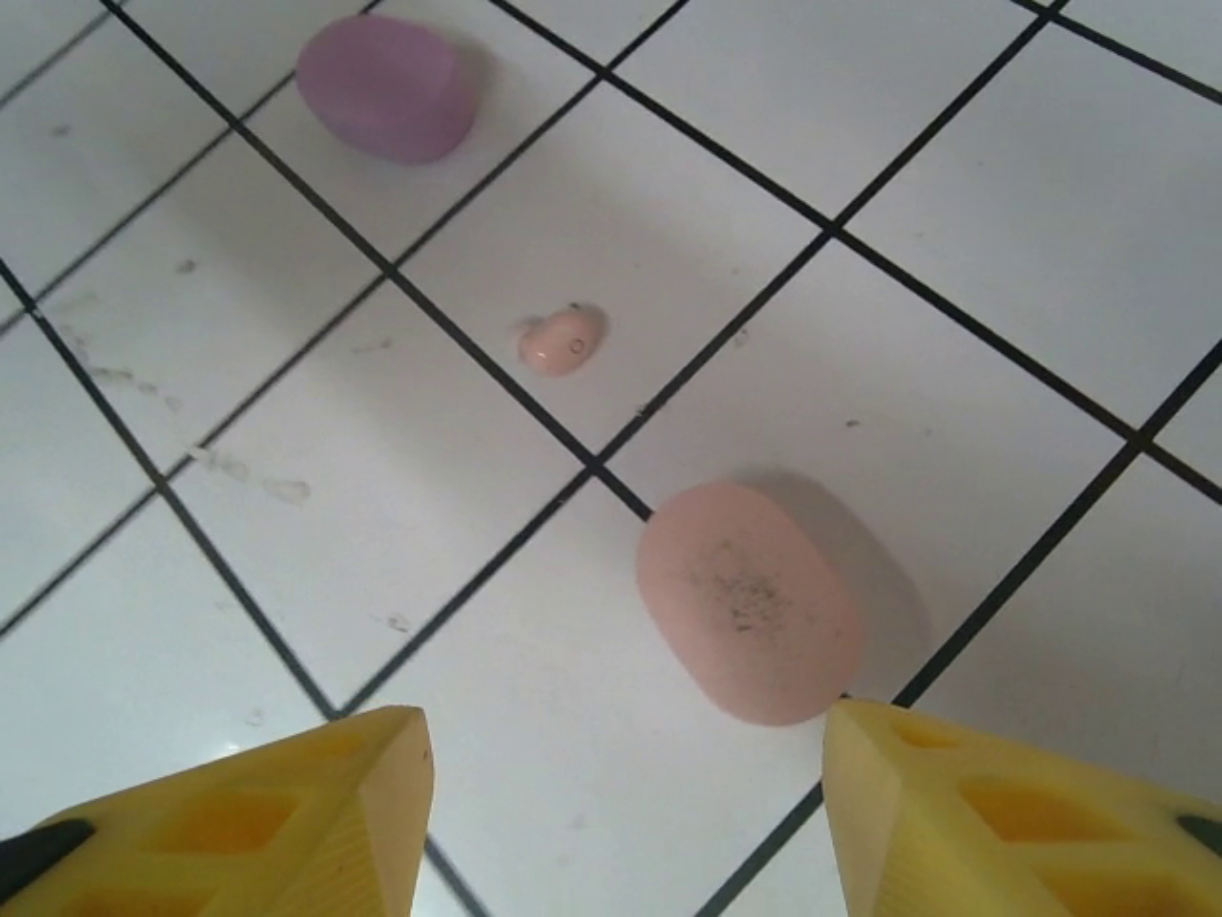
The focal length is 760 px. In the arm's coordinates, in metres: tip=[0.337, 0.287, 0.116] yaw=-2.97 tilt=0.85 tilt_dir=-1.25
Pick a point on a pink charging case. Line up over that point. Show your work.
Pink charging case: pixel (749, 602)
Spot straight below the gripper: (692, 751)
Gap right in the image ≈ 0.017 m
Gap up in the image ≈ 0.032 m
Image right, in the arm's axes = (cos(yaw), sin(yaw)) = (cos(-2.97), sin(-2.97)) = (-0.985, -0.171)
Image up, in the arm's axes = (-sin(yaw), cos(yaw)) = (0.171, -0.985)
Move = gap right × image right + gap up × image up = 0.017 × (-0.985, -0.171) + 0.032 × (0.171, -0.985) = (-0.011, -0.034) m
Target = tip + move = (0.337, 0.287) + (-0.011, -0.034) = (0.326, 0.253) m
Length of the move = √((-0.011)² + (-0.034)²) = 0.036 m
Lined up already (within 0.02 m)? 0.036 ≥ 0.02, so no
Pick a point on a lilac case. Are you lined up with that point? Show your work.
Lilac case: pixel (386, 86)
Spot straight below the gripper: (692, 751)
Gap right in the image ≈ -0.086 m
Gap up in the image ≈ 0.201 m
Image right, in the arm's axes = (cos(yaw), sin(yaw)) = (cos(-2.97), sin(-2.97)) = (-0.985, -0.171)
Image up, in the arm's axes = (-sin(yaw), cos(yaw)) = (0.171, -0.985)
Move = gap right × image right + gap up × image up = -0.086 × (-0.985, -0.171) + 0.201 × (0.171, -0.985) = (0.119, -0.183) m
Target = tip + move = (0.337, 0.287) + (0.119, -0.183) = (0.456, 0.104) m
Length of the move = √(0.119² + (-0.183)²) = 0.218 m
Lined up (within 0.02 m)? 0.218 ≥ 0.02, so no
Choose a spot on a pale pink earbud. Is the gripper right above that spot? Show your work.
Pale pink earbud: pixel (564, 342)
Spot straight below the gripper: (692, 751)
Gap right in the image ≈ -0.030 m
Gap up in the image ≈ 0.110 m
Image right, in the arm's axes = (cos(yaw), sin(yaw)) = (cos(-2.97), sin(-2.97)) = (-0.985, -0.171)
Image up, in the arm's axes = (-sin(yaw), cos(yaw)) = (0.171, -0.985)
Move = gap right × image right + gap up × image up = -0.030 × (-0.985, -0.171) + 0.110 × (0.171, -0.985) = (0.048, -0.103) m
Target = tip + move = (0.337, 0.287) + (0.048, -0.103) = (0.385, 0.184) m
Length of the move = √(0.048² + (-0.103)²) = 0.114 m
Lined up (within 0.02 m)? 0.114 ≥ 0.02, so no
